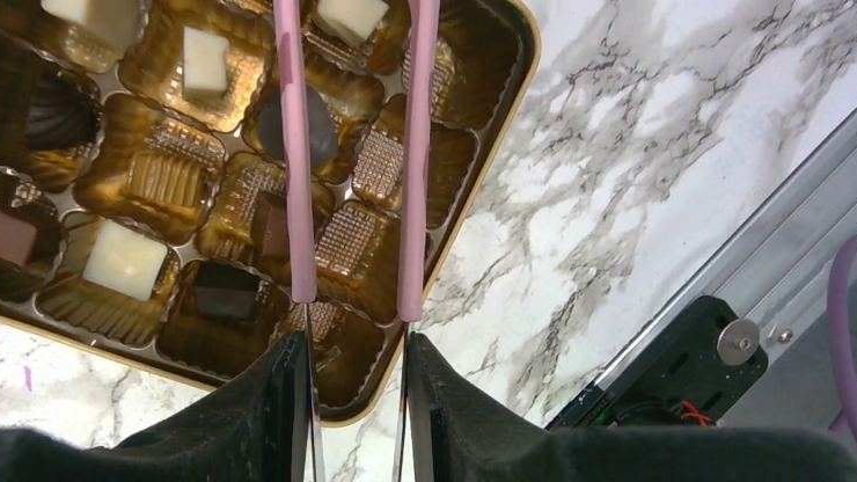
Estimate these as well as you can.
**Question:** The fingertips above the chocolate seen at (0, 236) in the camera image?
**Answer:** no

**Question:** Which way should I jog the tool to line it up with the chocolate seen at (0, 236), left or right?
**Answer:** left

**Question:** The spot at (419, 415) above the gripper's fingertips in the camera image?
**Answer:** no

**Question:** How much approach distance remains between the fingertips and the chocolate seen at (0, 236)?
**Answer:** 47mm

